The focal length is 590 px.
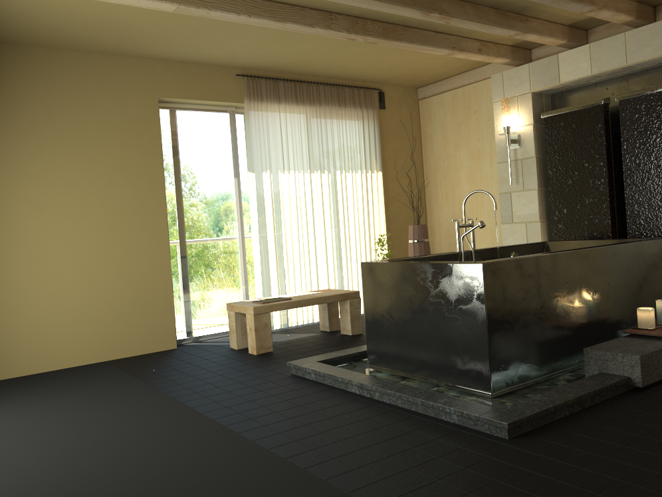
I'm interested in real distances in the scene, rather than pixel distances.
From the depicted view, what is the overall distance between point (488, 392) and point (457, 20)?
282cm

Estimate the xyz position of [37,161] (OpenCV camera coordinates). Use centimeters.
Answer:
(-240, -71, 482)

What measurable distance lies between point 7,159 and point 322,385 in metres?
3.11

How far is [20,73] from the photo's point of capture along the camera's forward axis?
475 cm

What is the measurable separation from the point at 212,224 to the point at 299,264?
3.28ft

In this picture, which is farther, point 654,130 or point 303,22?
point 654,130

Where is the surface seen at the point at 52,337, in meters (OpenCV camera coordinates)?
(-2.29, 0.73, 4.87)

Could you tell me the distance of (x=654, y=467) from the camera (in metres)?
2.24

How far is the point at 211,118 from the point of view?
19.3 ft

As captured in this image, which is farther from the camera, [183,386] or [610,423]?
[183,386]

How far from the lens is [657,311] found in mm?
3727

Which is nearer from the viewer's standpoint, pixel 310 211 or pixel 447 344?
pixel 447 344

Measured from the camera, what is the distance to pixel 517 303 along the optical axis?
130 inches

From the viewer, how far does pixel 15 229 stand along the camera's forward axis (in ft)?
15.5

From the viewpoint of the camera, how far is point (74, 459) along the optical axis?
2789 mm

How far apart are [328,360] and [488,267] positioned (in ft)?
4.88

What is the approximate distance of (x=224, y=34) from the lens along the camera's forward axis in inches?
191

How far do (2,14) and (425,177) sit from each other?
15.6 ft

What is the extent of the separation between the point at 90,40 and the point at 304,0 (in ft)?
6.04

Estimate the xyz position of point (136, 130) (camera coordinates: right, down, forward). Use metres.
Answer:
(-1.74, -1.06, 5.28)

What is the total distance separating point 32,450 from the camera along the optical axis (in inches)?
117

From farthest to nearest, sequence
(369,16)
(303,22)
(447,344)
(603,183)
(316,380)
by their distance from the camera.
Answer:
1. (603,183)
2. (369,16)
3. (303,22)
4. (316,380)
5. (447,344)

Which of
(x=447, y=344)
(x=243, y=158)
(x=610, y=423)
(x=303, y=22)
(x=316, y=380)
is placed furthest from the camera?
(x=243, y=158)
